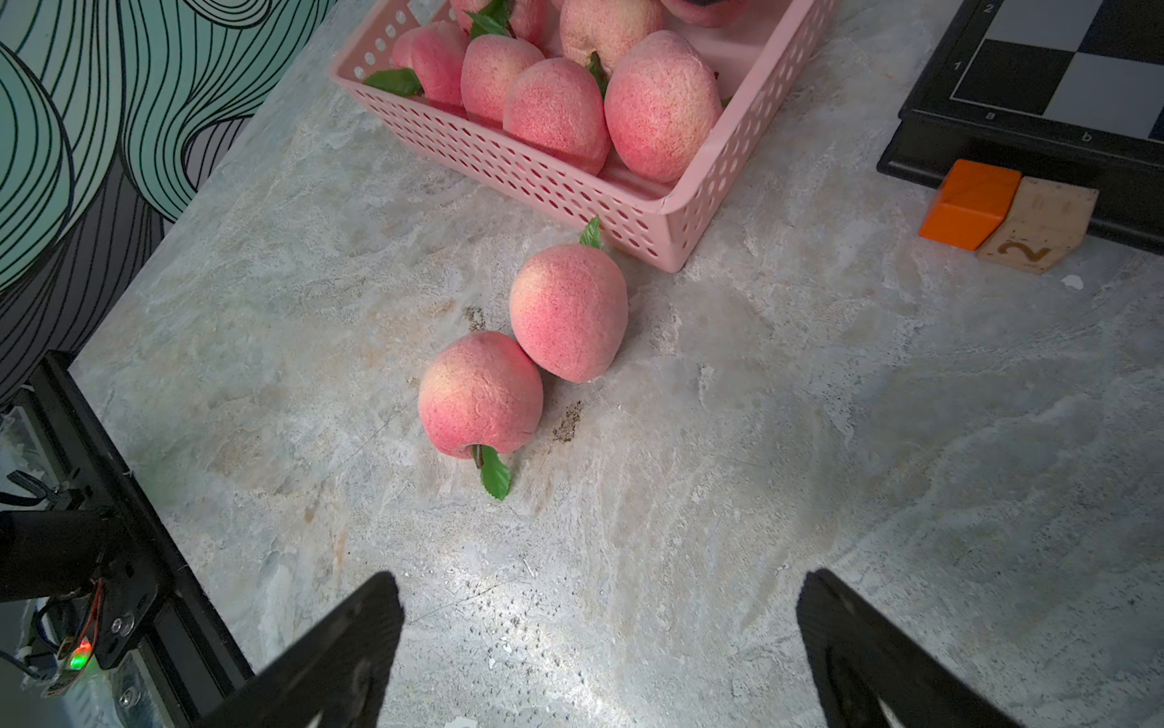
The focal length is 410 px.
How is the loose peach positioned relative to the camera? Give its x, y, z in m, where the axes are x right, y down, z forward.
[-0.010, -0.025, 0.227]
